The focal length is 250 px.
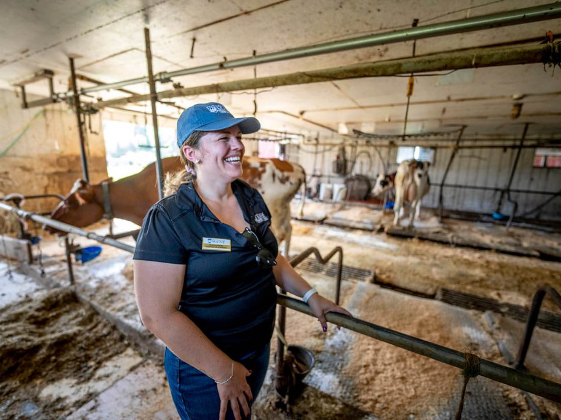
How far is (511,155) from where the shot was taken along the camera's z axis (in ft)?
33.0

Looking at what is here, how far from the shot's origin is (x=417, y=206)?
331 inches

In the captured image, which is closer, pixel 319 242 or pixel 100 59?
pixel 100 59

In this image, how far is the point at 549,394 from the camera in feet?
2.84

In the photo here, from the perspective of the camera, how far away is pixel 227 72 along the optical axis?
4.22 metres

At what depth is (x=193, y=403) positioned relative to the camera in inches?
44.4

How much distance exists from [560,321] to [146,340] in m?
4.97

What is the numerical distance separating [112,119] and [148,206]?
618cm

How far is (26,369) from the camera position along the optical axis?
2201mm

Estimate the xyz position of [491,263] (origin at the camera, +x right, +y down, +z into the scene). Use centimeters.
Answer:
(428, 109, 513)

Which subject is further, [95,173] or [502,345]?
[95,173]

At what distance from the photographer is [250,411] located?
1.09m

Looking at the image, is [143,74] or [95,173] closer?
[143,74]

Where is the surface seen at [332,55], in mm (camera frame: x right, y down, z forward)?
(706, -2111, 3444)

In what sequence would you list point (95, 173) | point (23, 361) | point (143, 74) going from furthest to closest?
point (95, 173) > point (143, 74) > point (23, 361)

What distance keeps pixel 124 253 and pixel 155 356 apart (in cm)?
316

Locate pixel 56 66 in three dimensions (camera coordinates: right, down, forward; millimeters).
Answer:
(-3647, -2335, 4075)

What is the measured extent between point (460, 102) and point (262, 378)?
6.50 m

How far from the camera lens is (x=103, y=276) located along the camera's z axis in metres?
3.87

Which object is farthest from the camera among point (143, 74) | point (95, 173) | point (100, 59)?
point (95, 173)

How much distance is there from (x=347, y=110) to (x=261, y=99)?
91.3 inches

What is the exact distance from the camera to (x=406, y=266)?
491 cm

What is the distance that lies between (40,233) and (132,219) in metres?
4.78
